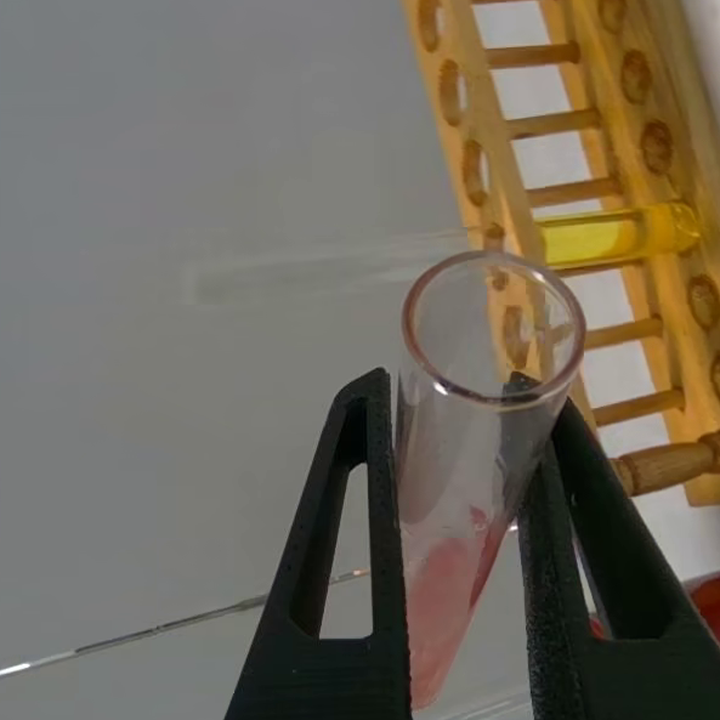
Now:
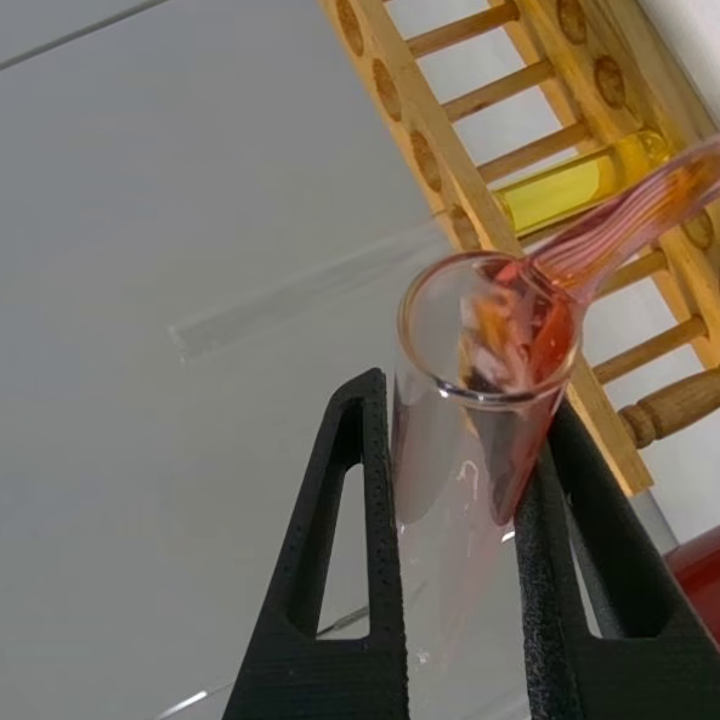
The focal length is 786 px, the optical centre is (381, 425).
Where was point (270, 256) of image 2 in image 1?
[253, 222]
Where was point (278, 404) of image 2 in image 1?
[228, 373]
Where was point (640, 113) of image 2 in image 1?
[680, 185]
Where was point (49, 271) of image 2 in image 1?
[16, 174]
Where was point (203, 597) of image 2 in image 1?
[106, 552]
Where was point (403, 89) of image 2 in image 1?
[471, 96]
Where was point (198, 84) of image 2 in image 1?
[219, 28]
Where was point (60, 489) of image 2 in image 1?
out of view
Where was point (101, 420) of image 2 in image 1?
[37, 344]
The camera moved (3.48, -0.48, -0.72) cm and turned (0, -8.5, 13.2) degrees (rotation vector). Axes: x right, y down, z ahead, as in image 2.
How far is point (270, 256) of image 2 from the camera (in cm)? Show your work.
In image 1: (253, 222)
Lens distortion: small
With the camera's turn undone = (253, 222) rotated by (0, 8.5, -13.2) degrees = (328, 246)
Shift in x = 328 - 270 = 58 px
Pixels from centre = 328 - 381 = -53 px
Depth = (focal length * move right - pixels from centre * move ahead) / shift = (786 * 3.48 - (-53) * (-0.72)) / 58 = (2735.28 - 38.16) / 58 = 2697.12 / 58 = 46.5 cm
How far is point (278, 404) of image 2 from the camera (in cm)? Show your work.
In image 1: (228, 373)
Lens distortion: small
With the camera's turn undone = (228, 373) rotated by (0, 8.5, -13.2) degrees = (338, 396)
Shift in x = 338 - 278 = 60 px
Pixels from centre = 338 - 381 = -43 px
Depth = (focal length * move right - pixels from centre * move ahead) / shift = (786 * 3.48 - (-43) * (-0.72)) / 60 = (2735.28 - 30.96) / 60 = 2704.32 / 60 = 45.1 cm
